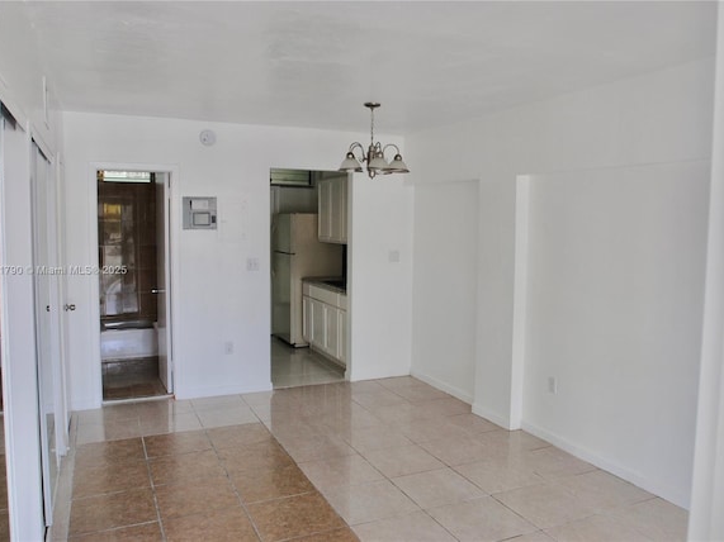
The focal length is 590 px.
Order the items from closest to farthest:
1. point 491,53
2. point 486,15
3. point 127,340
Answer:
point 486,15 → point 491,53 → point 127,340

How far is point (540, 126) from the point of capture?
13.8 feet

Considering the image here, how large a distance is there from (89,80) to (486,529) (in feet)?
11.9

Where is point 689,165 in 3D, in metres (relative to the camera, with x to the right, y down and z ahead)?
(1.82, -0.59, 3.23)

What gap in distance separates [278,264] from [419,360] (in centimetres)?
276

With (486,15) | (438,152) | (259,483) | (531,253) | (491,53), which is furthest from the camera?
(438,152)

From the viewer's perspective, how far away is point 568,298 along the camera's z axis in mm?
4124

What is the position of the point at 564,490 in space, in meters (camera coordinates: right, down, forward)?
(1.24, 1.34, 3.55)

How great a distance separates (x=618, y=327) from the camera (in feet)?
12.2

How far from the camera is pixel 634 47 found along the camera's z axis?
2.91 metres

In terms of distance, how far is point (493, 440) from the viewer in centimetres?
439

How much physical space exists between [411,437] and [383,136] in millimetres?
3022

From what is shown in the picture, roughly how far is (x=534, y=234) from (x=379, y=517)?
92.6 inches

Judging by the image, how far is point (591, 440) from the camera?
396 cm

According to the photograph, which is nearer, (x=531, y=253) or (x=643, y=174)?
(x=643, y=174)

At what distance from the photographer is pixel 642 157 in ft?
11.3

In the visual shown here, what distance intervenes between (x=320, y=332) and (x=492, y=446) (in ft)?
10.1

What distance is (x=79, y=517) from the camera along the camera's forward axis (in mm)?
3204

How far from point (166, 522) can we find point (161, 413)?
6.35ft

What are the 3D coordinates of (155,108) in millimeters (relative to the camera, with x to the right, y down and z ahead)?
(-1647, -1299, 4692)

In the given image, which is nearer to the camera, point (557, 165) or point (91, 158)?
point (557, 165)

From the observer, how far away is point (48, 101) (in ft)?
11.9

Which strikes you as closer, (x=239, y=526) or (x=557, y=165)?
(x=239, y=526)
